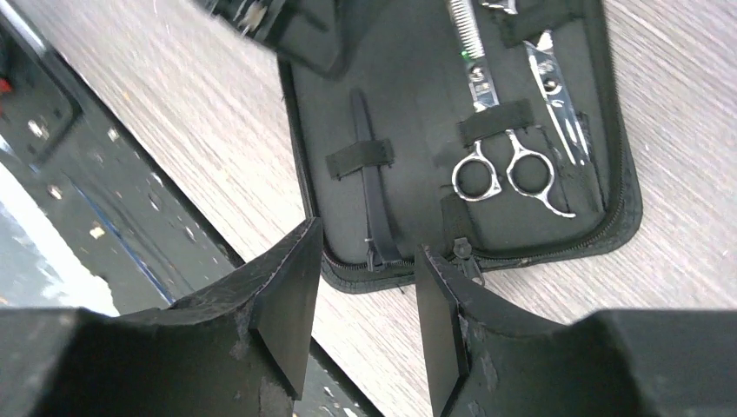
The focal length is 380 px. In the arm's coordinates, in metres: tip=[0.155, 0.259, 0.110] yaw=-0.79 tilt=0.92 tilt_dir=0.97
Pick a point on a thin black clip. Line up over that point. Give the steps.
Thin black clip: pixel (373, 195)
Where the gripper would land: (401, 238)
Error right in the picture: about -0.018 m
Error up in the picture: about 0.027 m
Picture right, in the arm's axes = (cos(yaw), sin(yaw)) = (cos(-0.79), sin(-0.79)) = (0.704, -0.710)
Picture up, in the arm's axes = (-sin(yaw), cos(yaw)) = (0.710, 0.704)
Move = error right * picture right + error up * picture up = -0.018 * (0.704, -0.710) + 0.027 * (0.710, 0.704) = (0.006, 0.032) m
Goal = tip + move = (0.155, 0.259) + (0.006, 0.032) = (0.161, 0.291) m
Length of the move = sqrt(0.006^2 + 0.032^2) = 0.033 m
Lined up already (within 0.02 m)? 0.033 >= 0.02, so no
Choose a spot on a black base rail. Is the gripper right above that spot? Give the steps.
Black base rail: pixel (51, 104)
Where the gripper would land: (401, 238)
Error right in the picture: about -0.290 m
Error up in the picture: about 0.104 m
Picture right, in the arm's axes = (cos(yaw), sin(yaw)) = (cos(-0.79), sin(-0.79)) = (0.704, -0.710)
Picture up, in the arm's axes = (-sin(yaw), cos(yaw)) = (0.710, 0.704)
Move = error right * picture right + error up * picture up = -0.290 * (0.704, -0.710) + 0.104 * (0.710, 0.704) = (-0.130, 0.279) m
Goal = tip + move = (0.155, 0.259) + (-0.130, 0.279) = (0.025, 0.538) m
Length of the move = sqrt((-0.130)^2 + 0.279^2) = 0.308 m
Lined up (within 0.02 m)? 0.308 >= 0.02, so no
